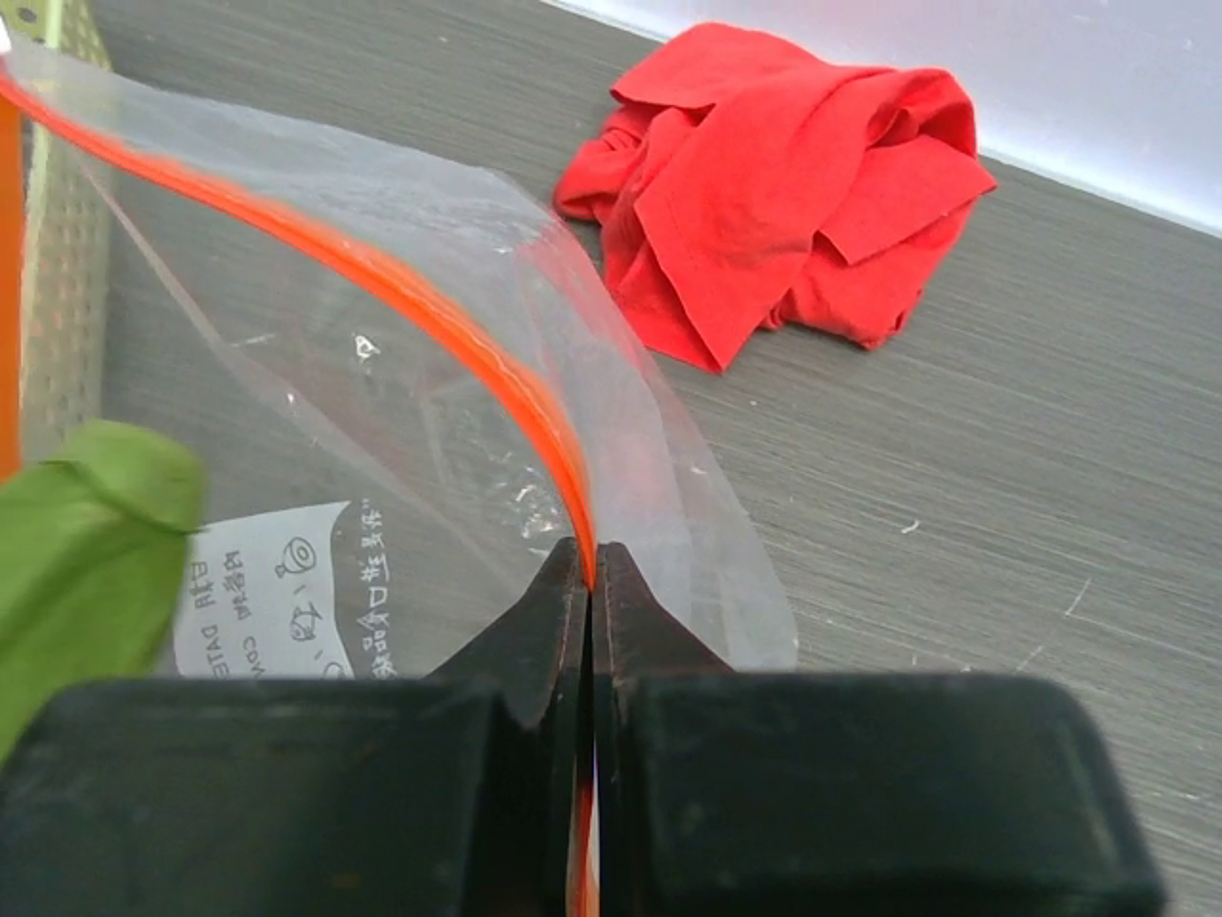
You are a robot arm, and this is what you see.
Question: In this picture, how far from the camera is the red cloth at (770, 186)?
Answer: 35.6 cm

Question: width of the red cloth at (770, 186)?
Answer: 20.5 cm

